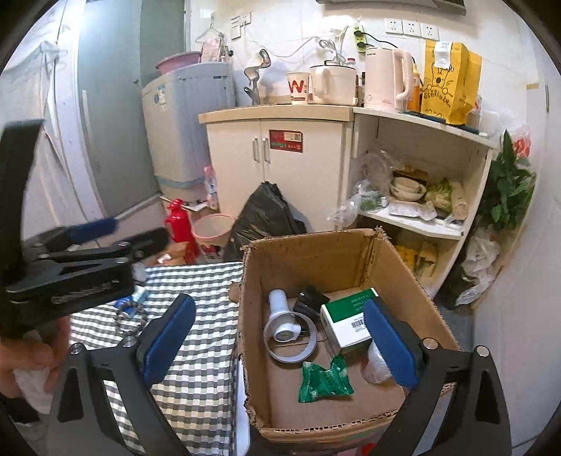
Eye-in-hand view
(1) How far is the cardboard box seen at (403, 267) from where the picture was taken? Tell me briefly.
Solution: Approximately 273 millimeters.
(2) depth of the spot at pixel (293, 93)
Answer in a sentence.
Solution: I'd say 662 millimeters.
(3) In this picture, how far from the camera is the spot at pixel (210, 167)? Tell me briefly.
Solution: Depth: 1042 millimeters.
